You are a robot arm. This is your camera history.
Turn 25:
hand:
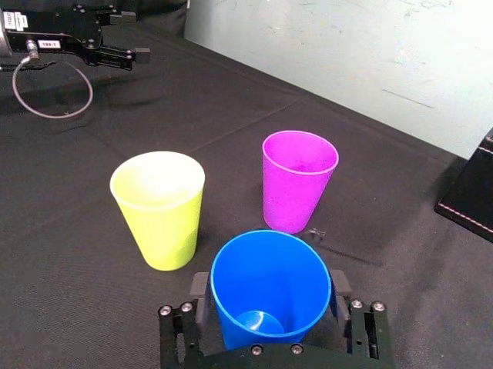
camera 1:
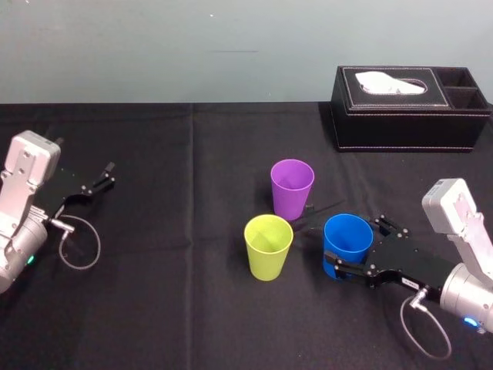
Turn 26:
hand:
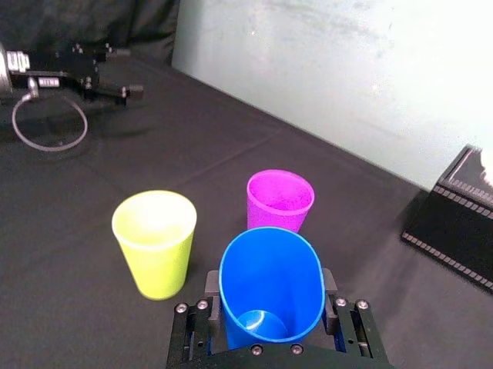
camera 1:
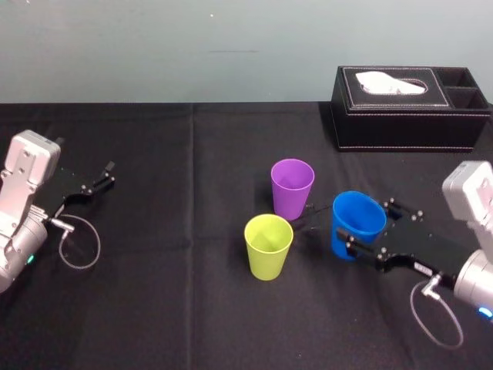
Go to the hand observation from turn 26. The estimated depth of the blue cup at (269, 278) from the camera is 19.4 centimeters.
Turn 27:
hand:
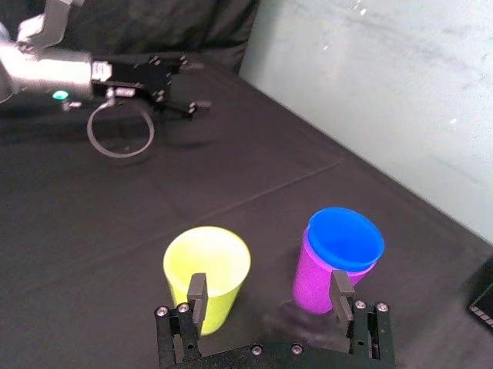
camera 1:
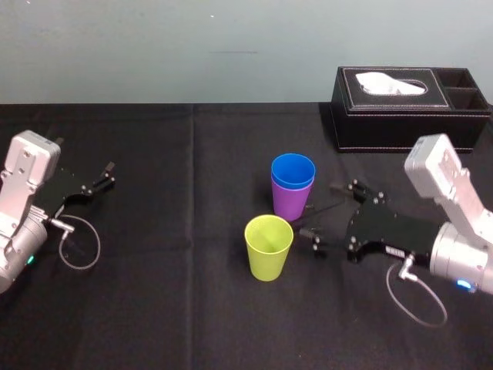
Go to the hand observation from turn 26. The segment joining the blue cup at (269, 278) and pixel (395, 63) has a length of 65.2 centimeters.
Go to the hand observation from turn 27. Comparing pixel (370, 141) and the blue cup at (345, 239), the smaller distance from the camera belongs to the blue cup at (345, 239).
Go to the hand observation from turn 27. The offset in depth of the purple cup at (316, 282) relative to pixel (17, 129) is -18.9 centimeters.
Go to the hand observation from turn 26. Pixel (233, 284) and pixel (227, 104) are 50.4 centimeters apart.
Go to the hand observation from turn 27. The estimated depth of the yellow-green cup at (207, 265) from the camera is 26.5 centimeters.
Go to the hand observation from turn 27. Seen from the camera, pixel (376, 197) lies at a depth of 46.4 centimeters.
